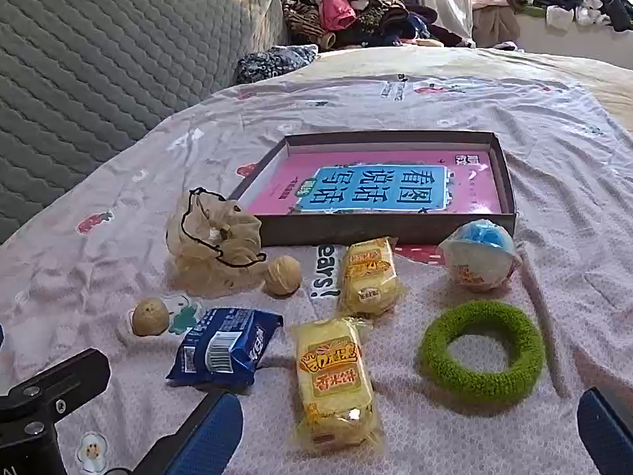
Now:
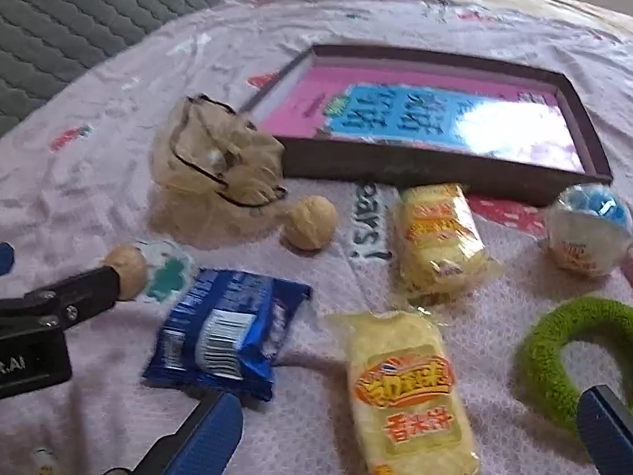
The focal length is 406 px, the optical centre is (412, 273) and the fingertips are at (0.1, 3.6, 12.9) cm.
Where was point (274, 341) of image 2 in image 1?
[256, 351]
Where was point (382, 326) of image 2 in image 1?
[319, 328]
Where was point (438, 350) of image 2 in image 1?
[352, 339]
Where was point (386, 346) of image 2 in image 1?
[320, 338]
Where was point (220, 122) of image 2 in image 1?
[214, 207]
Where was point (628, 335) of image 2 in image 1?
[507, 325]
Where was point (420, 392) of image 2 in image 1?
[338, 362]
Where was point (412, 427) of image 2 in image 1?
[331, 382]
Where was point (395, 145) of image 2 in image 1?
[349, 214]
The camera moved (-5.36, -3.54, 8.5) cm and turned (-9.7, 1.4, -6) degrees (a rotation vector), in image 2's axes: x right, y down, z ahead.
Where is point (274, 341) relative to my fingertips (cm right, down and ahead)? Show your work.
Match in image 1: (256, 351)
Lens distortion: small
Corrected for the turn = (256, 351) rotated by (9.7, -1.4, 6) degrees = (243, 265)
Shift in y = 265 − 341 = -76 px
Pixels from centre = 265 − 273 = -8 px
Depth = (focal length × move down − pixels from centre × move ahead) / shift = (406 × (-3.54) − (-8) × 8.5) / (-76) = (-1437.24 − (-68)) / (-76) = -1369.24 / (-76) = 18.0 cm
Right of the camera ≈ -6.5 cm
Down from the camera ≈ 3.2 cm
From the fingertips = (right, down, depth) − fingertips = (-6.5, 3.2, 18.0) − (0.1, 3.6, 12.9) = (-6.6, -0.4, 5.1) cm
Between the fingers? no
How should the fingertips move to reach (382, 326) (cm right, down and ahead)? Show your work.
Match in image 1: (319, 328)
Lens distortion: small
Corrected for the turn = (319, 328) rotated by (9.7, -1.4, 6) degrees = (307, 249)
Shift in y = 249 − 326 = -77 px
Pixels from centre = 249 − 273 = -24 px
Depth = (focal length × move down − pixels from centre × move ahead) / shift = (406 × (-3.54) − (-24) × 8.5) / (-77) = (-1437.24 − (-204)) / (-77) = -1233.24 / (-77) = 16.0 cm
Right of the camera = (x − centre x) × depth / focal length = (382 − 412) × 16.0 / 406 = -1.2 cm
Down from the camera = (y − centre y) × depth / focal length = (326 − 273) × 16.0 / 406 = 2.1 cm
From the fingertips = (right, down, depth) − fingertips = (-1.2, 2.1, 16.0) − (0.1, 3.6, 12.9) = (-1.3, -1.5, 3.1) cm
Between the fingers? no
